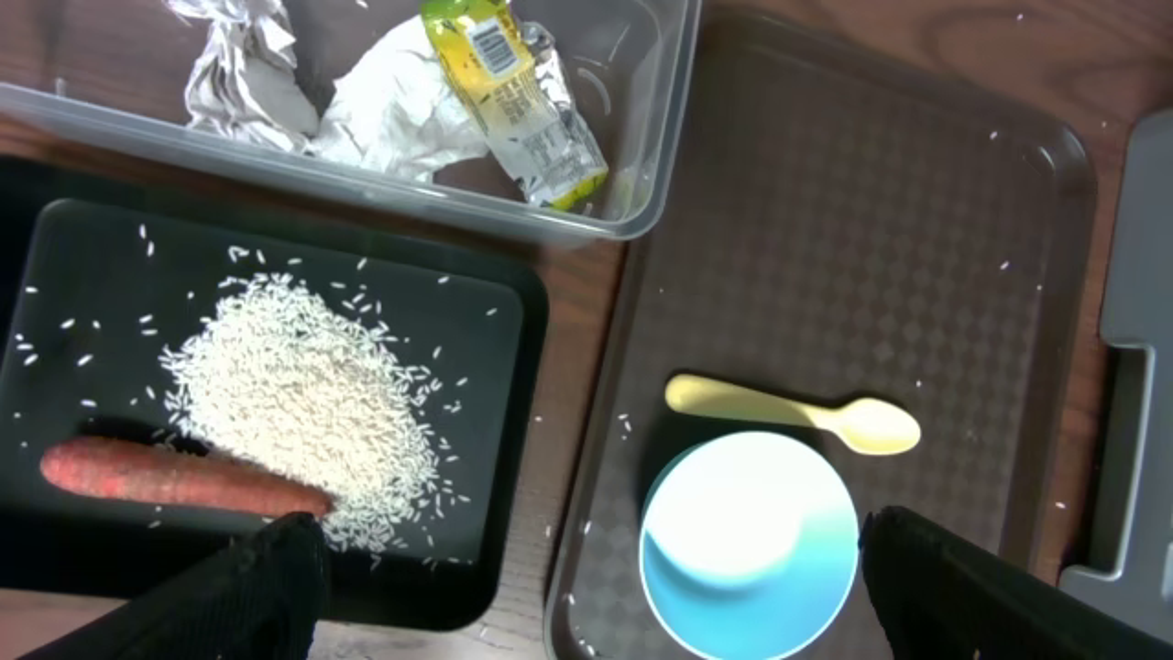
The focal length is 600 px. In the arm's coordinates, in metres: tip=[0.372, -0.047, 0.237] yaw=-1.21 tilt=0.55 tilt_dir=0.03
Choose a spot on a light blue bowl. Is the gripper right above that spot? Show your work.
Light blue bowl: pixel (752, 528)
Where the gripper would land: (504, 415)
Error right in the picture ≈ 0.144 m
Error up in the picture ≈ -0.066 m
Picture right, in the arm's axes = (cos(yaw), sin(yaw)) = (cos(-1.21), sin(-1.21)) = (0.353, -0.936)
Picture up, in the arm's axes = (-sin(yaw), cos(yaw)) = (0.936, 0.353)
Move = error right · picture right + error up · picture up = 0.144 · (0.353, -0.936) + (-0.066) · (0.936, 0.353) = (-0.011, -0.158) m
Target = tip + move = (0.372, -0.047) + (-0.011, -0.158) = (0.361, -0.205) m
Distance to move = √((-0.011)² + (-0.158)²) = 0.158 m
Lined up (within 0.02 m)? 0.158 ≥ 0.02, so no
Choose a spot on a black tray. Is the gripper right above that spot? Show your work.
Black tray: pixel (83, 549)
Where the gripper would land: (504, 415)
Error right in the picture ≈ -0.209 m
Error up in the picture ≈ -0.067 m
Picture right, in the arm's axes = (cos(yaw), sin(yaw)) = (cos(-1.21), sin(-1.21)) = (0.353, -0.936)
Picture up, in the arm's axes = (-sin(yaw), cos(yaw)) = (0.936, 0.353)
Move = error right · picture right + error up · picture up = -0.209 · (0.353, -0.936) + (-0.067) · (0.936, 0.353) = (-0.136, 0.172) m
Target = tip + move = (0.372, -0.047) + (-0.136, 0.172) = (0.236, 0.125) m
Distance to move = √((-0.136)² + 0.172²) = 0.219 m
Lined up (within 0.02 m)? 0.219 ≥ 0.02, so no
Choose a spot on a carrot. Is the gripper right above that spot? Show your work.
Carrot: pixel (103, 468)
Where the gripper would land: (504, 415)
Error right in the picture ≈ -0.190 m
Error up in the picture ≈ -0.023 m
Picture right, in the arm's axes = (cos(yaw), sin(yaw)) = (cos(-1.21), sin(-1.21)) = (0.353, -0.936)
Picture up, in the arm's axes = (-sin(yaw), cos(yaw)) = (0.936, 0.353)
Move = error right · picture right + error up · picture up = -0.190 · (0.353, -0.936) + (-0.023) · (0.936, 0.353) = (-0.089, 0.170) m
Target = tip + move = (0.372, -0.047) + (-0.089, 0.170) = (0.283, 0.123) m
Distance to move = √((-0.089)² + 0.170²) = 0.192 m
Lined up (within 0.02 m)? 0.192 ≥ 0.02, so no
